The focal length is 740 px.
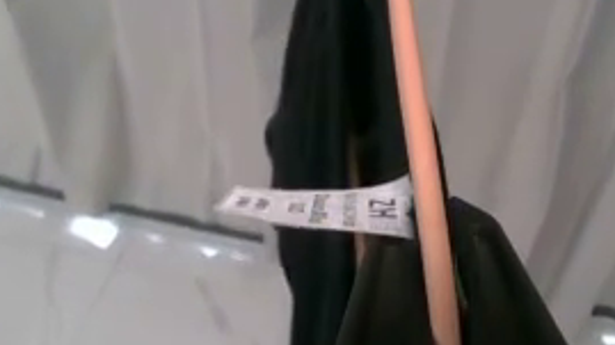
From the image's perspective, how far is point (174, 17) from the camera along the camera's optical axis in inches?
48.22

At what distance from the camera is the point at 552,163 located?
1.171 meters

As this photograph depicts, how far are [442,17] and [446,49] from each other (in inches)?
2.13

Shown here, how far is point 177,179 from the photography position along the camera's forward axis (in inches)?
57.23

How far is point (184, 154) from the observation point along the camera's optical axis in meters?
1.410

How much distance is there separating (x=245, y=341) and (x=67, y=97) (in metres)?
0.532

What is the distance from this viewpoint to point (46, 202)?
5.010 ft

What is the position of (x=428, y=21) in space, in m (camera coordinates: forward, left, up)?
(1.115, -0.182, 0.222)

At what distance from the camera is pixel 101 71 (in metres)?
1.327

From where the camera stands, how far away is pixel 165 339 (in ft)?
4.337

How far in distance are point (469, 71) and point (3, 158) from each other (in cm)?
93.4

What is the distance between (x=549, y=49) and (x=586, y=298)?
1.501 ft

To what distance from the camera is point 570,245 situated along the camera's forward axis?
1.235m

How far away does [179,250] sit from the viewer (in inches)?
57.68

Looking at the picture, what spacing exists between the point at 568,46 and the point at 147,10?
2.153 feet

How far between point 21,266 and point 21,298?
0.245 ft

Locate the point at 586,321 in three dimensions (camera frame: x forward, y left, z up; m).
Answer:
(1.294, -0.508, -0.270)

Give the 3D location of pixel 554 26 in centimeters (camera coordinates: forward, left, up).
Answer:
(105.2, -35.3, 20.8)
